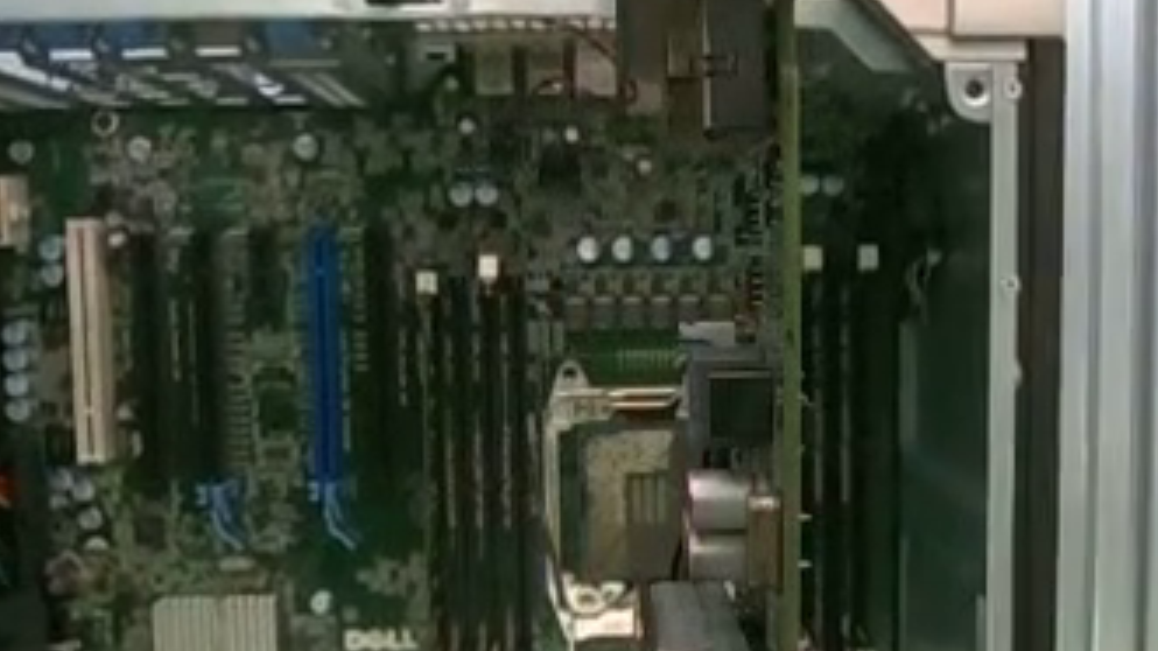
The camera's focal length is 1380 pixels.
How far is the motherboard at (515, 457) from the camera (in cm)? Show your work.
True size ≈ 31.0 cm
Edge pixels: (54, 526), (898, 401)
Size in the image = √((898 - 54)² + (526 - 401)²) = 853 px
Depth = focal length × true size / size in the image = 1380 × 31.0 / 853 = 50.2 cm
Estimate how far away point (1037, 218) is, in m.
0.356
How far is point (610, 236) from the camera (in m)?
0.498
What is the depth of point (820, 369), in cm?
50.4
